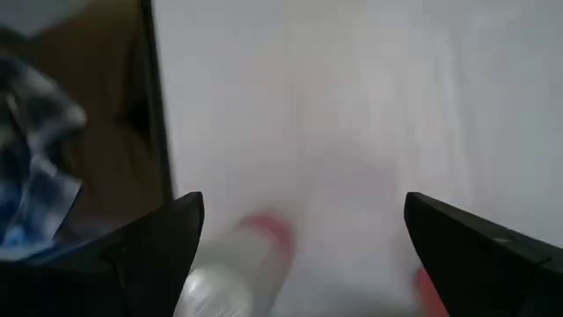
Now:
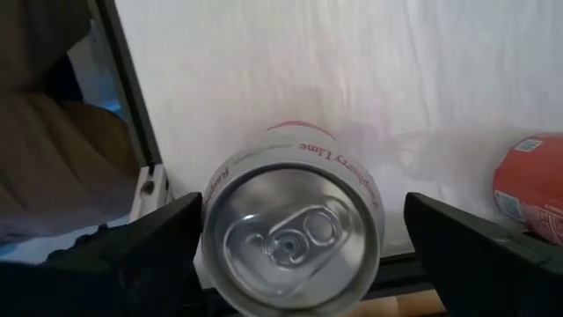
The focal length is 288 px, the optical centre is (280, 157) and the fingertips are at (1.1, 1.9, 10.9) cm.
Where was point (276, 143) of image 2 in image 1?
[223, 255]
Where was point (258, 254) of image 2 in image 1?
out of view
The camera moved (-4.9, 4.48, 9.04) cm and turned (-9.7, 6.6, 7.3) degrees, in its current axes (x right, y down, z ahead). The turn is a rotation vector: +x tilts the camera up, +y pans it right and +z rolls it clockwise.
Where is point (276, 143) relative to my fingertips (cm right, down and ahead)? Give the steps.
Same point in image 1: (223, 255)
Lens distortion: small
Without the rotation = (223, 255) rotated by (9.7, -6.6, -7.3) degrees = (201, 213)
Parallax in x = 201 − 276 = -75 px
Pixels from centre = 201 − 280 = -79 px
Depth = (focal length × move right − pixels from centre × move ahead) ÷ parallax = (288 × (-4.9) − (-79) × 9.04) ÷ (-75) = (-1411.2 − (-714.16)) ÷ (-75) = -697.04 ÷ (-75) = 9.3 cm
Right of the camera = (x − centre x) × depth ÷ focal length = (276 − 280) × 9.3 ÷ 288 = -0.1 cm
Down from the camera = (y − centre y) × depth ÷ focal length = (143 − 157) × 9.3 ÷ 288 = -0.5 cm
Offset = (right, down, depth) − fingertips = (-0.1, -0.5, 9.3) − (1.1, 1.9, 10.9) = (-1.2, -2.4, -1.6) cm
Is that point where the fingertips would close? no
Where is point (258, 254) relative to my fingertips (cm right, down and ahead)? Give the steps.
Same point in image 1: out of view, so can't triangulate
Depth by eye ≈ 9.0 cm
Right of the camera = (x − centre x) × depth ÷ focal length = (258 − 280) × 9.0 ÷ 288 = -0.7 cm
Down from the camera = (y − centre y) × depth ÷ focal length = (254 − 157) × 9.0 ÷ 288 = 3.0 cm
Offset = (right, down, depth) − fingertips = (-0.7, 3.0, 9.0) − (1.1, 1.9, 10.9) = (-1.8, 1.1, -1.9) cm
Is that point where the fingertips would close? yes
